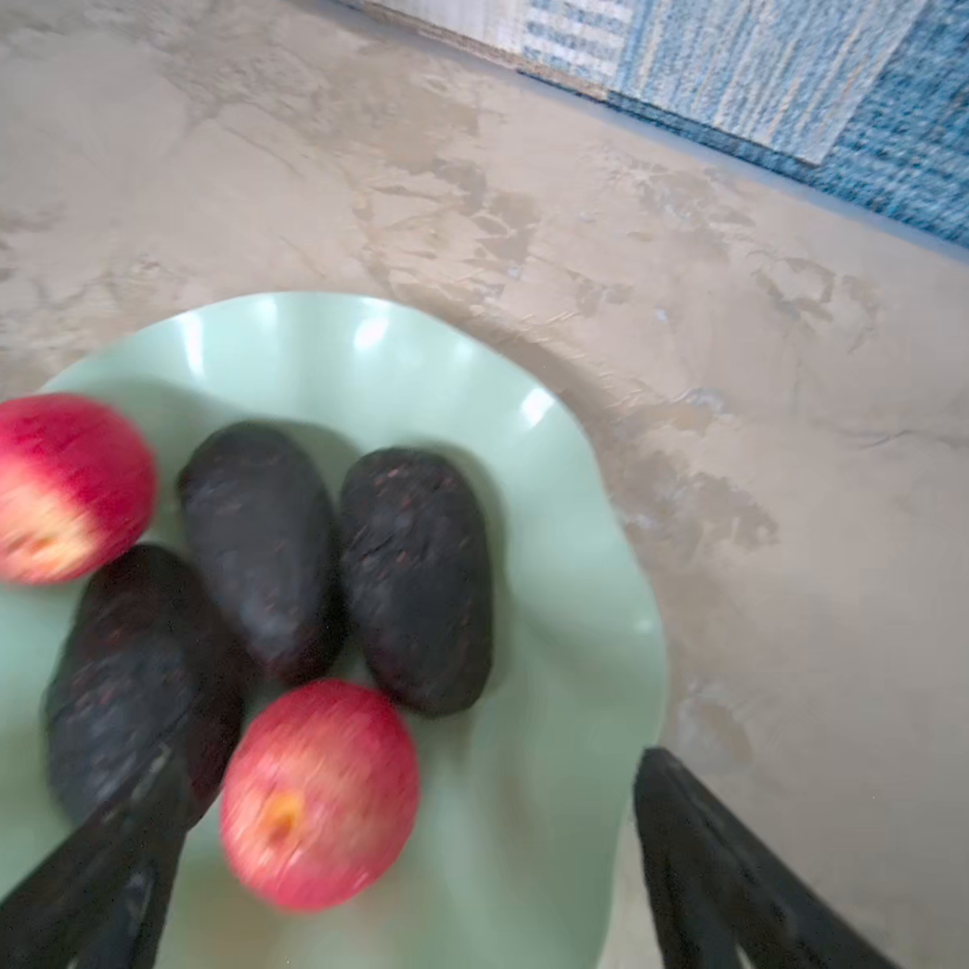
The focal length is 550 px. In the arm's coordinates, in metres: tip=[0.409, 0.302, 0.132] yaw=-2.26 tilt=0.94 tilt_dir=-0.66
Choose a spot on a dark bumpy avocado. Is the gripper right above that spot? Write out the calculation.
Dark bumpy avocado: pixel (412, 519)
Where the gripper would land: (416, 781)
Gap right in the image ≈ 0.001 m
Gap up in the image ≈ 0.072 m
Image right, in the arm's axes = (cos(yaw), sin(yaw)) = (cos(-2.26), sin(-2.26)) = (-0.636, -0.772)
Image up, in the arm's axes = (-sin(yaw), cos(yaw)) = (0.772, -0.636)
Move = gap right × image right + gap up × image up = 0.001 × (-0.636, -0.772) + 0.072 × (0.772, -0.636) = (0.055, -0.047) m
New position = tip + move = (0.409, 0.302) + (0.055, -0.047) = (0.464, 0.255) m
Length of the move = √(0.055² + (-0.047)²) = 0.072 m
Lined up (within 0.02 m)? 0.072 ≥ 0.02, so no
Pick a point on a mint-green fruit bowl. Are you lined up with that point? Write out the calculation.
Mint-green fruit bowl: pixel (363, 375)
Where the gripper would land: (416, 781)
Gap right in the image ≈ -0.018 m
Gap up in the image ≈ 0.132 m
Image right, in the arm's axes = (cos(yaw), sin(yaw)) = (cos(-2.26), sin(-2.26)) = (-0.636, -0.772)
Image up, in the arm's axes = (-sin(yaw), cos(yaw)) = (0.772, -0.636)
Move = gap right × image right + gap up × image up = -0.018 × (-0.636, -0.772) + 0.132 × (0.772, -0.636) = (0.113, -0.070) m
New position = tip + move = (0.409, 0.302) + (0.113, -0.070) = (0.522, 0.232) m
Length of the move = √(0.113² + (-0.070)²) = 0.133 m
Lined up (within 0.02 m)? 0.133 ≥ 0.02, so no
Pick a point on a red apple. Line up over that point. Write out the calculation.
Red apple: pixel (320, 795)
Where the gripper would land: (416, 781)
Gap right in the image ≈ -0.026 m
Gap up in the image ≈ -0.003 m
Image right, in the arm's axes = (cos(yaw), sin(yaw)) = (cos(-2.26), sin(-2.26)) = (-0.636, -0.772)
Image up, in the arm's axes = (-sin(yaw), cos(yaw)) = (0.772, -0.636)
Move = gap right × image right + gap up × image up = -0.026 × (-0.636, -0.772) + (-0.003) × (0.772, -0.636) = (0.014, 0.022) m
New position = tip + move = (0.409, 0.302) + (0.014, 0.022) = (0.423, 0.324) m
Length of the move = √(0.014² + 0.022²) = 0.026 m
Already lined up (within 0.02 m)? 0.026 ≥ 0.02, so no
